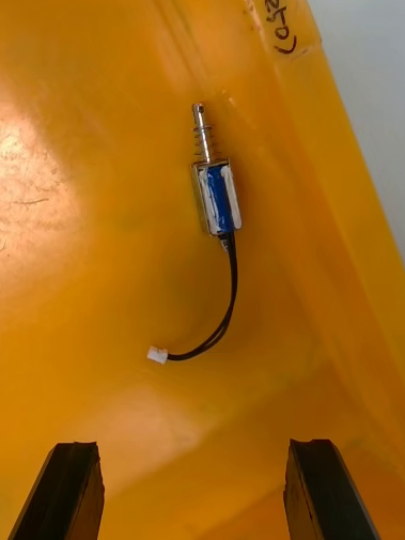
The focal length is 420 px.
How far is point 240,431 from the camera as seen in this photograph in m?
0.22

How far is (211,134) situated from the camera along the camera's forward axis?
17.3 cm

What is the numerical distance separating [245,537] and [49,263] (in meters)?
0.17

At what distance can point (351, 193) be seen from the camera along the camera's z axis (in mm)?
127

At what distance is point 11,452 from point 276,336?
0.449 feet

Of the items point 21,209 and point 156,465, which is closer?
point 21,209

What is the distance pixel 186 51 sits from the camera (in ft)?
0.54

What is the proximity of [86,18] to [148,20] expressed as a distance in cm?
2.4

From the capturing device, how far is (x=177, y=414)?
209 millimetres

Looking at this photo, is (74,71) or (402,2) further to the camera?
(402,2)

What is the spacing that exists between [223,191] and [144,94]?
5.1 centimetres

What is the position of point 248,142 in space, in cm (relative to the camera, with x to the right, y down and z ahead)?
(2.0, -5.5, 17.9)

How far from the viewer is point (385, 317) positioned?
0.463 feet

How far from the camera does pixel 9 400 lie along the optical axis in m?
0.19

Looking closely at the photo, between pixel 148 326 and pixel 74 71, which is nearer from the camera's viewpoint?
pixel 74 71

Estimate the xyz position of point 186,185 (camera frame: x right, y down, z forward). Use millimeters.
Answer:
(-7, -37, 182)

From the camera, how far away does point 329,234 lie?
140mm

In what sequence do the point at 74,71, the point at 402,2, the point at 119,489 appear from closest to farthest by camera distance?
the point at 74,71 < the point at 402,2 < the point at 119,489

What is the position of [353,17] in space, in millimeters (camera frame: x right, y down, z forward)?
(66, -111, 180)

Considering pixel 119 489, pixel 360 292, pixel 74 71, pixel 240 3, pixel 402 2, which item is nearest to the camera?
pixel 240 3

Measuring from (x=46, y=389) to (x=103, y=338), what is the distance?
3.5 cm

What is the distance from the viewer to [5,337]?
182 mm

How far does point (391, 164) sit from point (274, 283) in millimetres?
81
